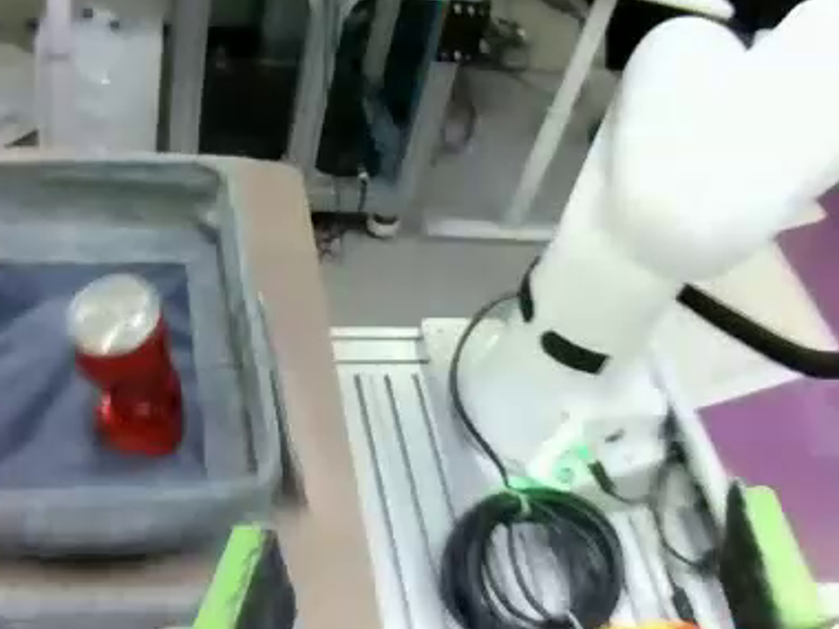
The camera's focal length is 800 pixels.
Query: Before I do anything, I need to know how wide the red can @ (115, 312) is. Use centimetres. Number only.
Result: 4.8
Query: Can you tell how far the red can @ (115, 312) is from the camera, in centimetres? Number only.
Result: 41.3
